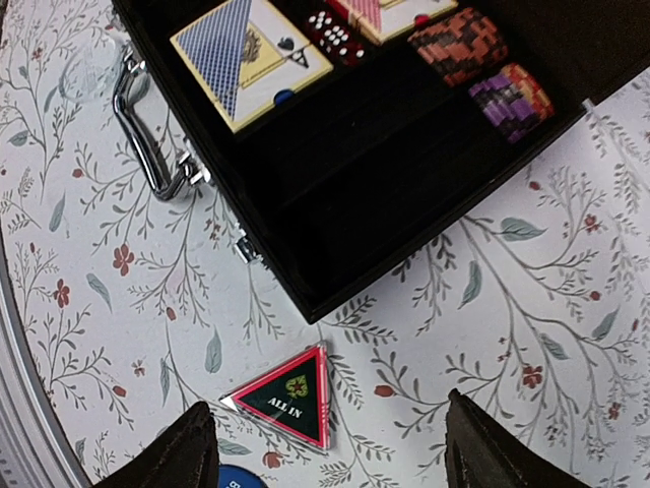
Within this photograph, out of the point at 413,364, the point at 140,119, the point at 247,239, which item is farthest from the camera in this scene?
the point at 140,119

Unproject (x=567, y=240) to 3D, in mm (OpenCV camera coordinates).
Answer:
(152, -1, 182)

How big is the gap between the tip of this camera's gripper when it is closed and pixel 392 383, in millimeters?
97

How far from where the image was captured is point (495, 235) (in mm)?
185

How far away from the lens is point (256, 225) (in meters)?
0.16

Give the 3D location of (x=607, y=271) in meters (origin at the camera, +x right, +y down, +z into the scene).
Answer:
(0.188, 0.020, 0.178)

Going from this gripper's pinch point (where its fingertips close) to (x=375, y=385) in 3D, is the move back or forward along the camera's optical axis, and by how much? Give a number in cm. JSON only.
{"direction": "forward", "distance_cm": 8.6}

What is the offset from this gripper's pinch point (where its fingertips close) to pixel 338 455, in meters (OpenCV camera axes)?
(0.006, 0.073, 0.083)

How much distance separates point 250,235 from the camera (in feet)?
0.52

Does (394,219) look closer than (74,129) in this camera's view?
Yes

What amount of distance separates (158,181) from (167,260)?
0.05m

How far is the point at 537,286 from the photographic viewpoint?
0.18 m

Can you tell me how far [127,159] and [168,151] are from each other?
3.2 cm

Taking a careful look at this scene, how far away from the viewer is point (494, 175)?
0.16 m

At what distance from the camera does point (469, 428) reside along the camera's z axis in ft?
0.25

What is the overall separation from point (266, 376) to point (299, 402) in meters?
0.02

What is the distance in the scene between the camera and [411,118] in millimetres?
175

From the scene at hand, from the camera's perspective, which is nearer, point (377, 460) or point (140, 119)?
point (377, 460)

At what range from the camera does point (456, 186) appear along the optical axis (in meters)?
0.18

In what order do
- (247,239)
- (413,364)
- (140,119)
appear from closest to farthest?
(247,239)
(413,364)
(140,119)

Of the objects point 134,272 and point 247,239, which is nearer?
point 247,239

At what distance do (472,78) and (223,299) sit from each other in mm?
186

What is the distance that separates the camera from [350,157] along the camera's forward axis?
0.17 m

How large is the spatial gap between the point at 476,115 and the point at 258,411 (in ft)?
0.69

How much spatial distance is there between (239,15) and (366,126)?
10.7 cm

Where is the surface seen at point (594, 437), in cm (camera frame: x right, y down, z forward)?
(19.1, 13.9, 16.7)

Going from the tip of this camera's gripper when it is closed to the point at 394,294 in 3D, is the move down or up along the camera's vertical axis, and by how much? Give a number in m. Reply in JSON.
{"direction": "up", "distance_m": 0.024}
